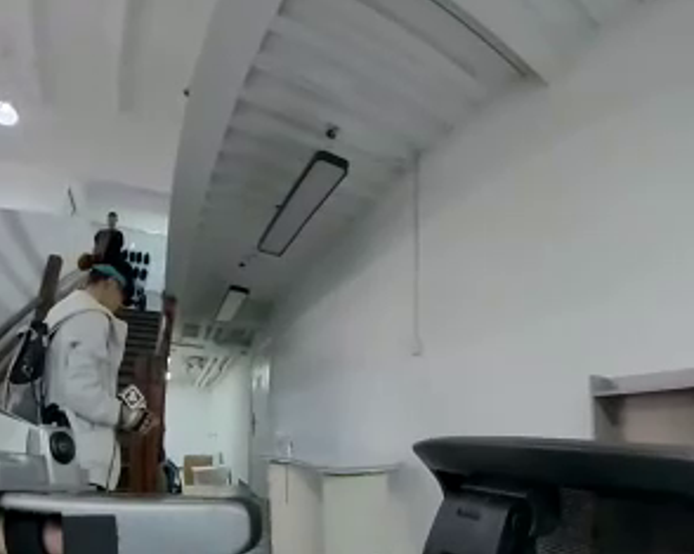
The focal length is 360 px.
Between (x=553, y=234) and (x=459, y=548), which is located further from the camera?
(x=553, y=234)

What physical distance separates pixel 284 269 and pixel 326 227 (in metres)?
0.988

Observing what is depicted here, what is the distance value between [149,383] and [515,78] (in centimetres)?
259.8

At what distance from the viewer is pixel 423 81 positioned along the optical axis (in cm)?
184.4

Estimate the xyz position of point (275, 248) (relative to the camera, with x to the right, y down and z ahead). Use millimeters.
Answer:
(-551, -223, 2882)

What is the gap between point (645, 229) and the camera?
918 millimetres

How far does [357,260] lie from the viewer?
274.9 centimetres

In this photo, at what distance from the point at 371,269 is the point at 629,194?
1.701m

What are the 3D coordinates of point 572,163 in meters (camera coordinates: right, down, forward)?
(0.841, -0.496, 1.254)

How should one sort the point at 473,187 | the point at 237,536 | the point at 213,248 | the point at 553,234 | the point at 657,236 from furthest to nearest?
the point at 213,248 > the point at 473,187 > the point at 553,234 > the point at 657,236 > the point at 237,536

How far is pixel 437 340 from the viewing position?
169.1 centimetres

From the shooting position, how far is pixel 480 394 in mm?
1344

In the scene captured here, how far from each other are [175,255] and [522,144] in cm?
288.0

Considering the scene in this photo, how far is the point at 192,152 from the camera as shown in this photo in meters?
2.114

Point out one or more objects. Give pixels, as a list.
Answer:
- chair (669,531)

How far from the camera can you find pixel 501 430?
1193 millimetres

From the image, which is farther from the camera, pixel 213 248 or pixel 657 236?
pixel 213 248

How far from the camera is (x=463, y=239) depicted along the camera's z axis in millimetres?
1718
